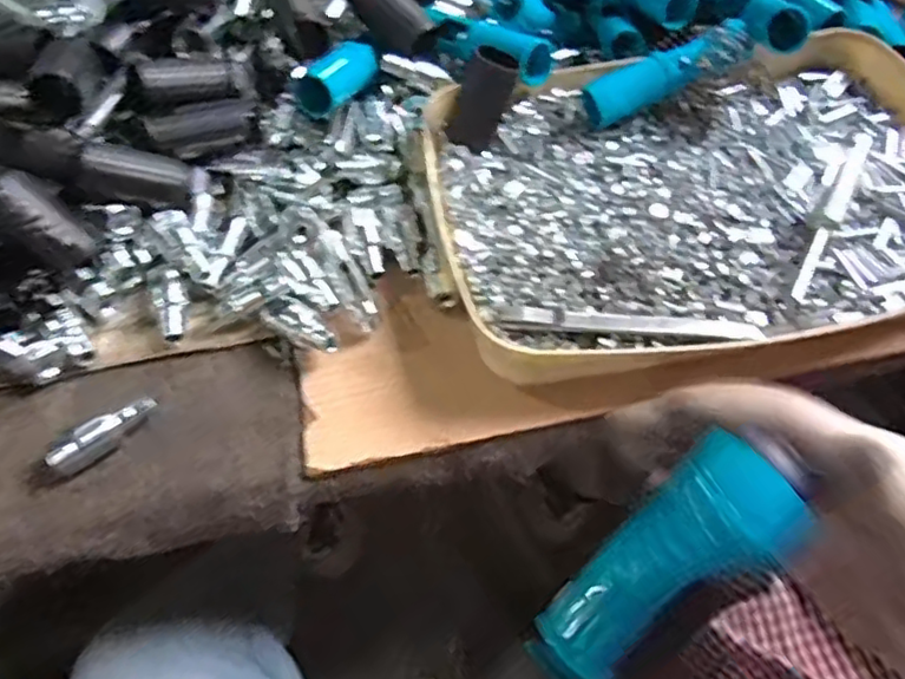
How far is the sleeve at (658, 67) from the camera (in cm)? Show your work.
Edge pixels: (586, 111), (750, 35)
Physical span ≈ 11.7 cm
Span in pixels = √((750 - 586)² + (111 - 35)²) = 181 px
Focal length ≈ 720 px
Depth = focal length × physical span / span in pixels = 720 × 11.7 / 181 = 46.5 cm
